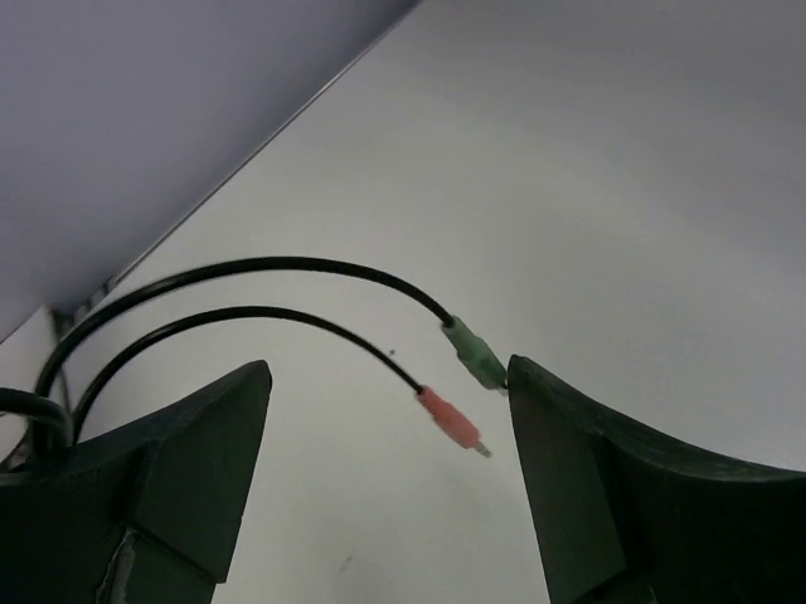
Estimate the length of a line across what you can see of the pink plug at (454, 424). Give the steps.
Physical size ≈ 6.6 cm
Edges: (418, 391), (489, 455)
Size in pixels = √((489 - 418)² + (455 - 391)²) = 96 px
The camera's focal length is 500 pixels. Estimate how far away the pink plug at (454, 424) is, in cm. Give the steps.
Depth = focal length · physical size / size in pixels = 500 · 6.6 / 96 = 34.4 cm
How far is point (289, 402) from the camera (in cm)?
39.4
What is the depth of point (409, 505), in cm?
31.5
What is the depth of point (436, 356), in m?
0.35
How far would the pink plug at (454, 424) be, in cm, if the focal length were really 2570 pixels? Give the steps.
Depth = focal length · physical size / size in pixels = 2570 · 6.6 / 96 = 176.7 cm
